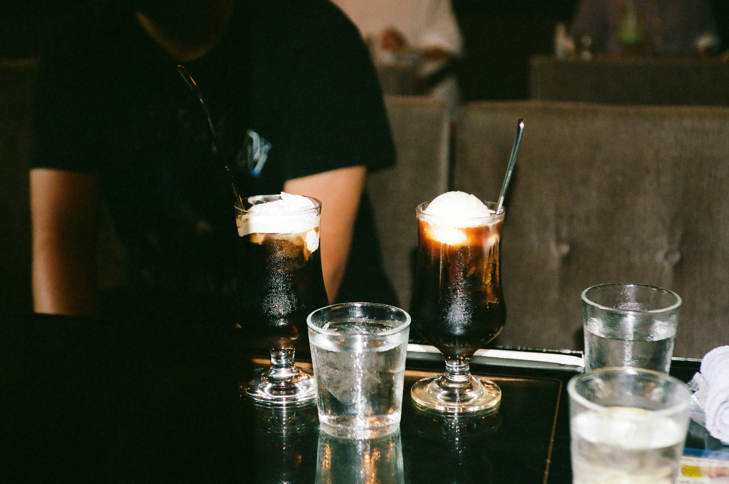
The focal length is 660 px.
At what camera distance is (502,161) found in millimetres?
1299

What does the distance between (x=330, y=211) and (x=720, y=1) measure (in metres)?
4.33

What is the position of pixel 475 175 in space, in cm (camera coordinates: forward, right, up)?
(132, 22, 13)

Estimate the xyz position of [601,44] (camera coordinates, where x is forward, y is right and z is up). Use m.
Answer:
(3.93, 1.41, 1.17)

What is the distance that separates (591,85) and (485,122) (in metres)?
0.63

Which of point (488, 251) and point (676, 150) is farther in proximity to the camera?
point (676, 150)

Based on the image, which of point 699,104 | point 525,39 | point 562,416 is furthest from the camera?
point 525,39

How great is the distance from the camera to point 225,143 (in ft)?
3.94

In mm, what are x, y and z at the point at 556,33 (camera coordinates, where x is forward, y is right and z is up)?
(4160, 1206, 1306)

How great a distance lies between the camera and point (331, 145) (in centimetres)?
117

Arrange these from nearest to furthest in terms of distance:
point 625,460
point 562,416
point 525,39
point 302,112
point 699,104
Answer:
point 625,460, point 562,416, point 302,112, point 699,104, point 525,39

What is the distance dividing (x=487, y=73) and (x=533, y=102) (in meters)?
3.67

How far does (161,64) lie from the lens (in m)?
1.22

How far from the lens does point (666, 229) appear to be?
125 cm

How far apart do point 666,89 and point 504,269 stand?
78 cm

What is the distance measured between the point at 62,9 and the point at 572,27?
301 cm

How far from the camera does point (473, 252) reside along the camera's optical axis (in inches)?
25.7

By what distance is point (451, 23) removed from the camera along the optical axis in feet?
12.4

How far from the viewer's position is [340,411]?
0.59 meters

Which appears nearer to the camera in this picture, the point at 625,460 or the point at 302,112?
the point at 625,460

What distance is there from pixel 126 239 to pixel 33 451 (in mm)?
793

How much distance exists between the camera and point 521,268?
1.33 metres

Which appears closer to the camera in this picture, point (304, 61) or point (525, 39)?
point (304, 61)
